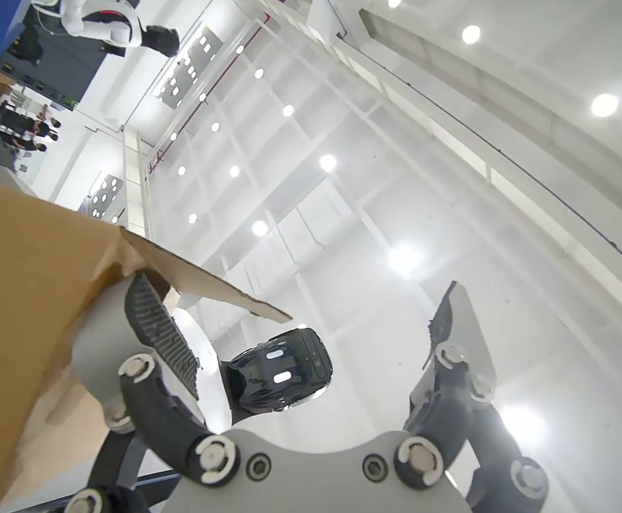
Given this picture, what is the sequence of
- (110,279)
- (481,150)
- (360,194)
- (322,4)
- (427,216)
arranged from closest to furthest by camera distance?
(110,279), (481,150), (427,216), (360,194), (322,4)

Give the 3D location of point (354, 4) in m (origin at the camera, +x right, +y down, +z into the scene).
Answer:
(0.806, -4.750, 5.206)

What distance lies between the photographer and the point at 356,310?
4087 mm

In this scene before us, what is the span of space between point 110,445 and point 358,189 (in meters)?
4.876

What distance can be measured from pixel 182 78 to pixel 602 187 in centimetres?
933.4

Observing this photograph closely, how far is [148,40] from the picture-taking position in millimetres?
1979

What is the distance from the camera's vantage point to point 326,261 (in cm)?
465.0

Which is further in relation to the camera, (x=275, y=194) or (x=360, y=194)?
(x=275, y=194)

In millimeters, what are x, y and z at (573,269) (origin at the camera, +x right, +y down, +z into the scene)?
(2834, 121, 2747)

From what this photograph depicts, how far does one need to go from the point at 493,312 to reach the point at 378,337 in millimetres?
1468

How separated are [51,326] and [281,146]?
6371mm

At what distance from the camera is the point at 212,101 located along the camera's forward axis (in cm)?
789.8

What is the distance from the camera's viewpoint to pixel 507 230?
10.860 ft

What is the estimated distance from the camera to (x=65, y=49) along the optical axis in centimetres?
356.4

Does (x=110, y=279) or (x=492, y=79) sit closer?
(x=110, y=279)

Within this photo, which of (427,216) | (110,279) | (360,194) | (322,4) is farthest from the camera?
(322,4)

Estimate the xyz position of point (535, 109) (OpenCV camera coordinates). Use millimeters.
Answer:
(2647, -1752, 3117)

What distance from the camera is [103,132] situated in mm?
7208

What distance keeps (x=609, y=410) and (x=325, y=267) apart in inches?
149.21

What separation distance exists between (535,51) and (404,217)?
2.573 m

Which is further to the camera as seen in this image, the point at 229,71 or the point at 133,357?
the point at 229,71

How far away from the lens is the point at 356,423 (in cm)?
350.1

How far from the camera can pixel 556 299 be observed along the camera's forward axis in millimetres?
2804
